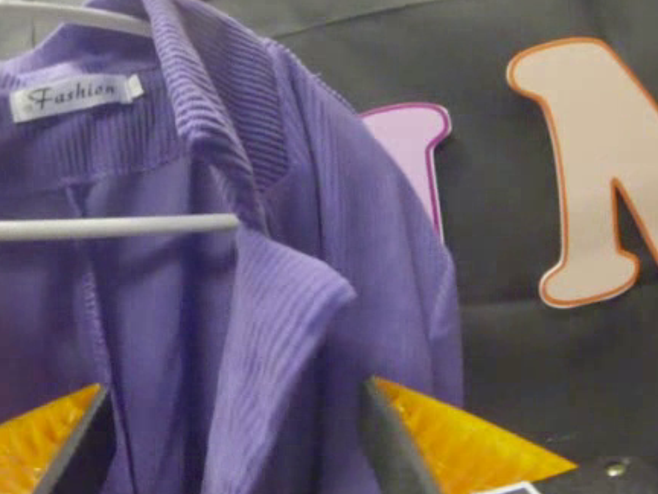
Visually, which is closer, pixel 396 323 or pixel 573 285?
pixel 396 323

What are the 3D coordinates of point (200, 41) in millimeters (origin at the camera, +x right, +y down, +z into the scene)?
(-42, -80, 149)

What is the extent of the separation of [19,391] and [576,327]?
1.640 feet

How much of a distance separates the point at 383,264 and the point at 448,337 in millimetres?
59

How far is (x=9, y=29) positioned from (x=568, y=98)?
794 millimetres

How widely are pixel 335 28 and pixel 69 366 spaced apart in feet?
1.67

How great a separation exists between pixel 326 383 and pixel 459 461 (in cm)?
9.9

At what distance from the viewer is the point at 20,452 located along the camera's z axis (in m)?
0.09

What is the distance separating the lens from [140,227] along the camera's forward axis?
156mm

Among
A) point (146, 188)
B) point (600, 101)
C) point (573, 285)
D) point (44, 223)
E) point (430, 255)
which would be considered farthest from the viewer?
point (573, 285)

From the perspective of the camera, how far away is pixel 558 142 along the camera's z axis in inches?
17.57

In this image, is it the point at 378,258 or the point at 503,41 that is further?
the point at 503,41

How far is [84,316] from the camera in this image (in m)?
0.16

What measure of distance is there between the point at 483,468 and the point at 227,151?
0.362ft

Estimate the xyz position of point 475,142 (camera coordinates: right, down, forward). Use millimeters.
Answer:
(156, -117, 480)

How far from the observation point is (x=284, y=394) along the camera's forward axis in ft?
0.37

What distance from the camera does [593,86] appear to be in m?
0.42

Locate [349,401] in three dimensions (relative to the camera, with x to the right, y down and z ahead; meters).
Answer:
(0.011, 0.074, 0.197)

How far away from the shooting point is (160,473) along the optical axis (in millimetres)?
167

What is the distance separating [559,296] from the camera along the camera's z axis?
47.4cm

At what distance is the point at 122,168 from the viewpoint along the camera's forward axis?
0.544 feet

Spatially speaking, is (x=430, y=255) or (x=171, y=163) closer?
(x=171, y=163)

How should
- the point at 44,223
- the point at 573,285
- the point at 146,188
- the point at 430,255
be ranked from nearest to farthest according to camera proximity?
the point at 44,223 → the point at 146,188 → the point at 430,255 → the point at 573,285
